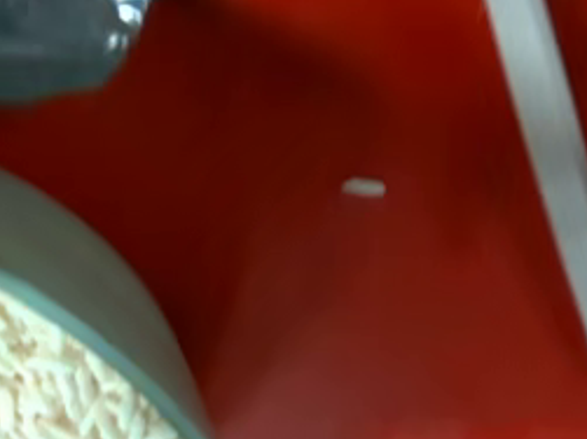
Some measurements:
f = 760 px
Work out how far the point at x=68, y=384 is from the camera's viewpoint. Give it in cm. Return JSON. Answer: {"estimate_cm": 11.2}
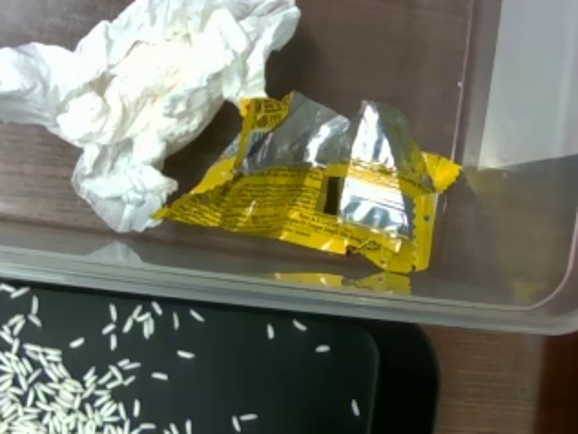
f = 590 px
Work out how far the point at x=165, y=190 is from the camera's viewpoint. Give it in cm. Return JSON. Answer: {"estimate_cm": 19.6}
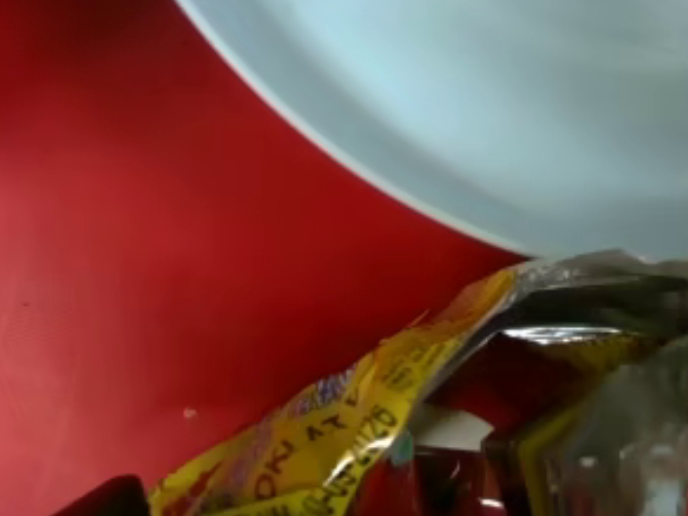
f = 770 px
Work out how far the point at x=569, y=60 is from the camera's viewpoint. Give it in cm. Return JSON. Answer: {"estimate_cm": 12.6}
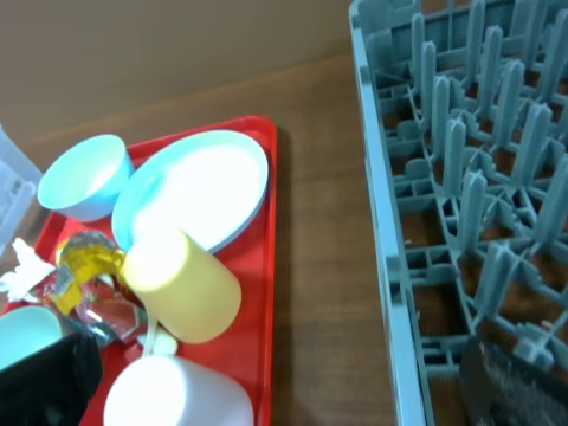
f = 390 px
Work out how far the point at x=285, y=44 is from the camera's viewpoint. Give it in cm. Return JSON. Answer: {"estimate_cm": 52.6}
